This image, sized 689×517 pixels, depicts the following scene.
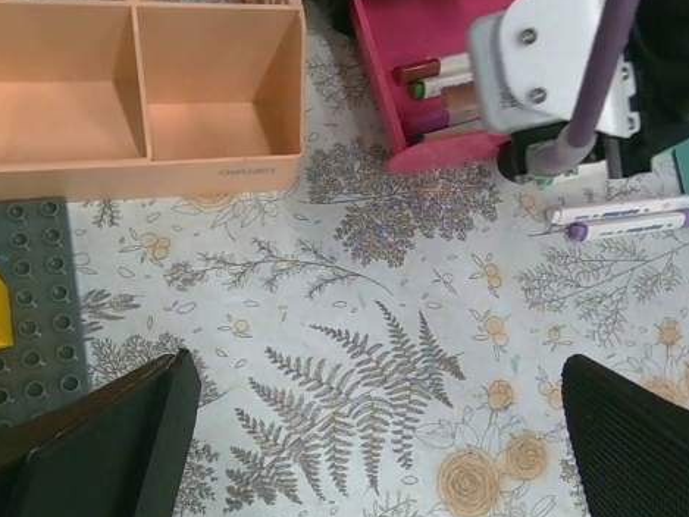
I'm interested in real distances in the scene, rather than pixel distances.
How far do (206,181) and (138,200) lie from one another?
0.141 feet

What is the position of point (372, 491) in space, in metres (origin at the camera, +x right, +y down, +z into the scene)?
(0.016, 0.129, 0.346)

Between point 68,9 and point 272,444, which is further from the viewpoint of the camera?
point 272,444

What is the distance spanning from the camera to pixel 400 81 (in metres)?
0.421

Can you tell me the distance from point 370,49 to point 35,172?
0.663 ft

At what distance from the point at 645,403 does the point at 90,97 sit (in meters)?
0.342

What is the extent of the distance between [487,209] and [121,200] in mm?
229

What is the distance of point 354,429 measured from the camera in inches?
13.99

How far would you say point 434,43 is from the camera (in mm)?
442

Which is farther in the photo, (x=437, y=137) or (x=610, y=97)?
(x=437, y=137)

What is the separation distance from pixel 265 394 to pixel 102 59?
0.656ft

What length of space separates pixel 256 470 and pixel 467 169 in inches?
9.32

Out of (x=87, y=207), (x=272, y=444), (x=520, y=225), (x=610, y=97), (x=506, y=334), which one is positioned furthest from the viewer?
(x=520, y=225)

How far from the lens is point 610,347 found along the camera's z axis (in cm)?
40.8

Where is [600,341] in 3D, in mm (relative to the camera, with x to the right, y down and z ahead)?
(170, 55, 408)

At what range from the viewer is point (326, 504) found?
0.339 meters

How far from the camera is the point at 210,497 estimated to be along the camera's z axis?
1.079ft

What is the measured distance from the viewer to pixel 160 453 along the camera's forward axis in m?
0.126

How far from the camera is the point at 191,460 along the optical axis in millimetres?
333

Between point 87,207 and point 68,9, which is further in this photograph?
point 87,207

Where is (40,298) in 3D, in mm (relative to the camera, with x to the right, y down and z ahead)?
(-157, 21, 337)

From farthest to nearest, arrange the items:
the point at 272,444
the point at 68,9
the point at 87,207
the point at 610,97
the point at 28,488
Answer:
1. the point at 87,207
2. the point at 272,444
3. the point at 68,9
4. the point at 610,97
5. the point at 28,488

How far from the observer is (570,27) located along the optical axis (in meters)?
0.210
